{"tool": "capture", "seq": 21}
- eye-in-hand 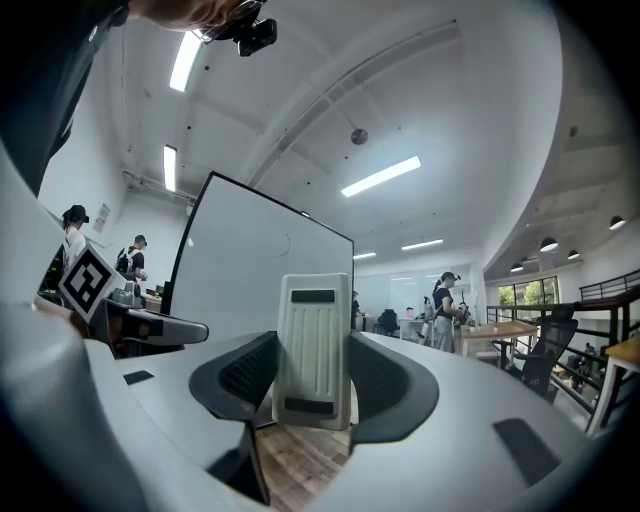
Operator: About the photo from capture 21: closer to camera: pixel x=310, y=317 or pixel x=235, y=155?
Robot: pixel x=310, y=317
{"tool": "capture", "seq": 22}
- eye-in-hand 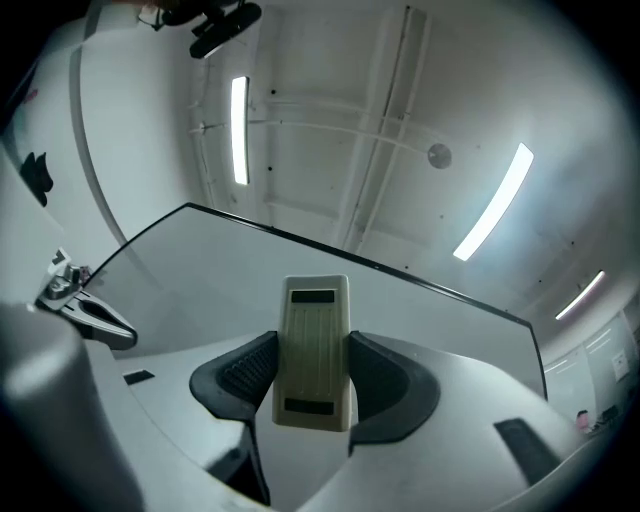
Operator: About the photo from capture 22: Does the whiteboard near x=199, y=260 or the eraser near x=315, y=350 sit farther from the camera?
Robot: whiteboard
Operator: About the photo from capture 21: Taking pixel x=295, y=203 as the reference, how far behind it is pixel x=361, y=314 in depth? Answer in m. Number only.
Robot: 1.28
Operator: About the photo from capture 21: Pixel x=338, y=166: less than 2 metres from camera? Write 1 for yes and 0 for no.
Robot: 0
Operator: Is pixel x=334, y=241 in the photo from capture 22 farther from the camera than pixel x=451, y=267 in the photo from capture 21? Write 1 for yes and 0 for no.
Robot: 0
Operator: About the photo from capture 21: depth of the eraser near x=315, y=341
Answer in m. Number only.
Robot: 0.09
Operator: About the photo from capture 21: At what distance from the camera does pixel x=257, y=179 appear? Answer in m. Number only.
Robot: 2.76
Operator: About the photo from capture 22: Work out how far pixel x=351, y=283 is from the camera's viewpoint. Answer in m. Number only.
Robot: 0.27
